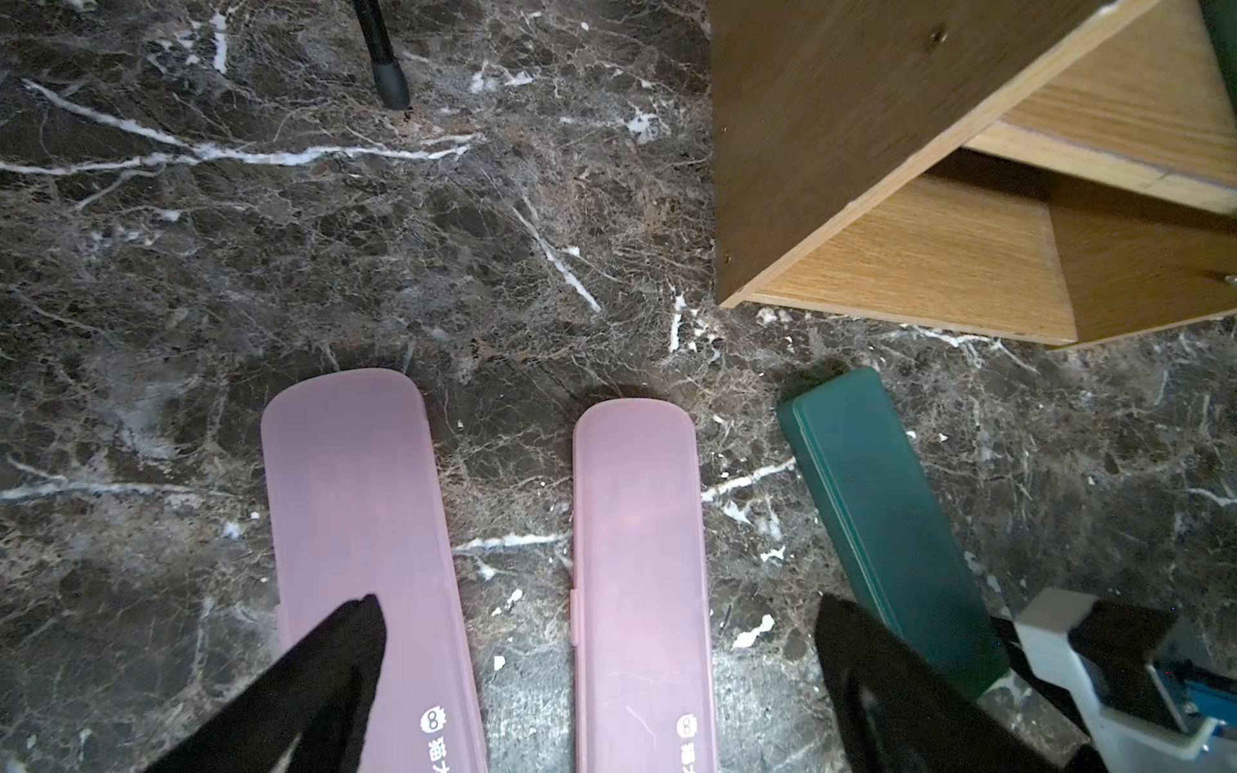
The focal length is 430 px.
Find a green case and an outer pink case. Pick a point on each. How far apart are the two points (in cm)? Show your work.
Green case: at (912, 581), depth ≈ 26.0 cm
Outer pink case: at (642, 583), depth ≈ 23.7 cm
Offset in the image plane ≈ 16.5 cm
Depth offset = 26.0 - 23.7 = 2.3 cm
Total distance = √(offset in the image plane² + depth offset²) = √(16.5² + 2.3²) = 16.7 cm
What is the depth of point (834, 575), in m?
0.281
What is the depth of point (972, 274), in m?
0.339
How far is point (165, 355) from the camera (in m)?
0.222
